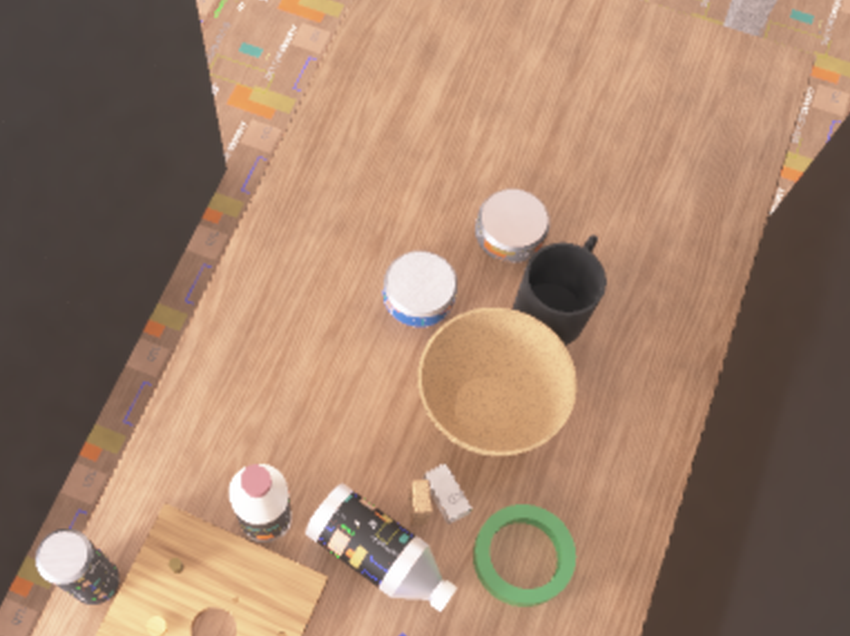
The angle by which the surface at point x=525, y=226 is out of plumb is 90 deg.
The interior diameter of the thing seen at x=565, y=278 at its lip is 8.1 centimeters.
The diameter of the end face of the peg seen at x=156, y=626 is 2.0 centimeters.
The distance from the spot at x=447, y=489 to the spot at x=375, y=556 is 12.0 centimeters.
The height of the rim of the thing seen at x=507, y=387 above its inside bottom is 8.5 centimeters.
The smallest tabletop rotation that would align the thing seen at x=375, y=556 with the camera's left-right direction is 35 deg.
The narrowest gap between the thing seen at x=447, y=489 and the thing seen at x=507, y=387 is 2.9 centimeters.
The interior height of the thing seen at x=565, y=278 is 8.9 centimeters.
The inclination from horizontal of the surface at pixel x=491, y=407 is 0 deg.
